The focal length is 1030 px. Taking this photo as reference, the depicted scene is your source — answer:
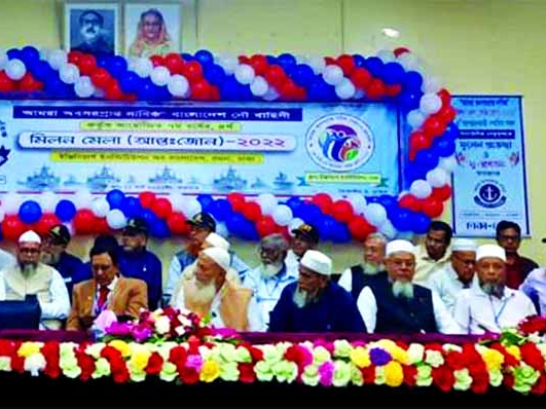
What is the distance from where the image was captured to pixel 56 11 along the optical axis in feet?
21.5

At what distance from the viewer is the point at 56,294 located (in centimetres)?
530

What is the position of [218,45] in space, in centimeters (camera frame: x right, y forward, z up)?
(-35, 660, 102)

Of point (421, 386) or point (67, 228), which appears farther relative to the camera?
point (67, 228)

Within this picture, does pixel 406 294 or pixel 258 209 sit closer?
pixel 406 294

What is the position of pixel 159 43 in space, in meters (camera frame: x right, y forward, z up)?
(-0.71, 6.44, 1.01)

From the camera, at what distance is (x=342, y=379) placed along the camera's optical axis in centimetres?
375

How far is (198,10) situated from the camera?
6609 mm

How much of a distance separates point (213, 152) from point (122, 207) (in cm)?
69

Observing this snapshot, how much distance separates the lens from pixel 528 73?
22.3 feet

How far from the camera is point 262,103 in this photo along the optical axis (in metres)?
6.46

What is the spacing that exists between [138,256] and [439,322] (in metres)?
1.78

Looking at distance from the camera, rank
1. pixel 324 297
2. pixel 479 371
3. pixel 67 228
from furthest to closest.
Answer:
pixel 67 228, pixel 324 297, pixel 479 371

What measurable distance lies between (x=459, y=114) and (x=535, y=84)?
22.0 inches

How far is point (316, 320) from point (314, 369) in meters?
0.82

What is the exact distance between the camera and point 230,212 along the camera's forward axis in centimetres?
625

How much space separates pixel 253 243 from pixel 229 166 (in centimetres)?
50

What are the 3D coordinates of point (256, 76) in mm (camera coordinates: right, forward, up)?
(-102, 6371, 790)

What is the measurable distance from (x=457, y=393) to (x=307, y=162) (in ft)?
9.38

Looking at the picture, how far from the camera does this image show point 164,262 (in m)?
6.32

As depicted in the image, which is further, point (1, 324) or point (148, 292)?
point (148, 292)

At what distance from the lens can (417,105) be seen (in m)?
6.43

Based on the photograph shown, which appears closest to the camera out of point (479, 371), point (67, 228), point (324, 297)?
point (479, 371)
